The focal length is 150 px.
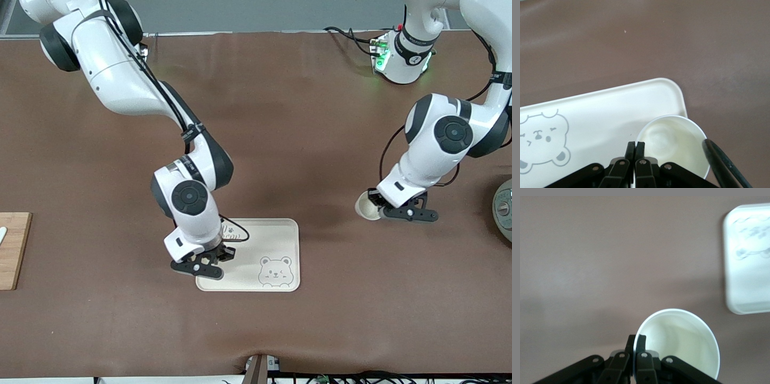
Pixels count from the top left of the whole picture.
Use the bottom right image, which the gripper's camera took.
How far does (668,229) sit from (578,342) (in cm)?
30.6

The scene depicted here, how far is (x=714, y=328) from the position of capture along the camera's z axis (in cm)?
33.3

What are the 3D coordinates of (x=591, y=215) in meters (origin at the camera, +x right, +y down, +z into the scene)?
(-0.112, -0.155, 0.306)

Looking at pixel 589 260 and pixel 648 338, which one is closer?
pixel 648 338

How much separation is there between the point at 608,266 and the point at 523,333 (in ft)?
0.75

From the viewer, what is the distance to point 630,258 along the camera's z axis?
1.034 feet

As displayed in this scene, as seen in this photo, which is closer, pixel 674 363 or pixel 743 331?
pixel 674 363

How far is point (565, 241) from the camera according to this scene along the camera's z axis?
0.31 meters

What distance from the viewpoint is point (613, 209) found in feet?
1.01

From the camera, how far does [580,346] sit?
324 millimetres

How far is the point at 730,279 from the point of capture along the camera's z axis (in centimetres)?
32.4

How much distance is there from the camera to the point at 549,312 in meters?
0.32

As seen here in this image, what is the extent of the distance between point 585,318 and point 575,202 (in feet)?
0.78

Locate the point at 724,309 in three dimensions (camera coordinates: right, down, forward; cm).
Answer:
(17.2, 3.8, 33.1)

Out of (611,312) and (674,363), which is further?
(611,312)

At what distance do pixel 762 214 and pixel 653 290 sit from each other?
281mm

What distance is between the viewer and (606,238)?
0.31 m

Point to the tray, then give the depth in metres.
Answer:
(748, 274), 0.325 metres
